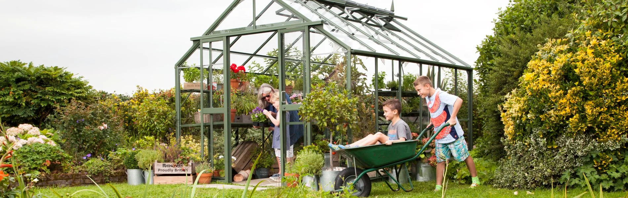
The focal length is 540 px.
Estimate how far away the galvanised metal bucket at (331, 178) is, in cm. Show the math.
Endpoints: (322, 168), (345, 168)
Physical span ≈ 27.7 cm
Span in pixels = 345 - 322 = 23 px
Depth = focal length × physical span / span in pixels = 540 × 27.7 / 23 = 650.3 cm
